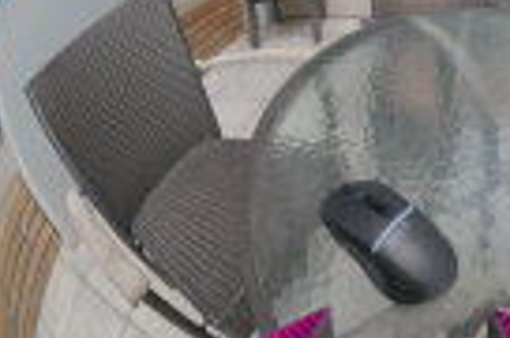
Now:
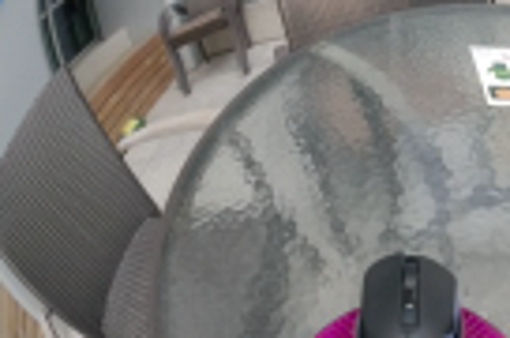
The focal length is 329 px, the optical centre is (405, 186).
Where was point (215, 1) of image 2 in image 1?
out of view
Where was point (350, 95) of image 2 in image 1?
[440, 55]
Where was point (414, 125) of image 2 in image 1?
[487, 83]
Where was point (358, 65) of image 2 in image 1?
[446, 37]
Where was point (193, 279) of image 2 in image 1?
[296, 143]
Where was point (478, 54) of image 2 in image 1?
out of view
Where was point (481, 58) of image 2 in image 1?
out of view
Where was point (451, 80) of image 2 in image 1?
out of view
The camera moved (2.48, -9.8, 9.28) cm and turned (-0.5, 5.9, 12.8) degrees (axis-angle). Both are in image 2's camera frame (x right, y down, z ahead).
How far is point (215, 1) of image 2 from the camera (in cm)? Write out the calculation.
In image 1: out of view, so can't triangulate
Depth ≈ 201.4 cm
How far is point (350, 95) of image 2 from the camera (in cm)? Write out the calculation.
In image 1: (440, 55)
Lens distortion: too large to triangulate
Depth ≈ 38.6 cm
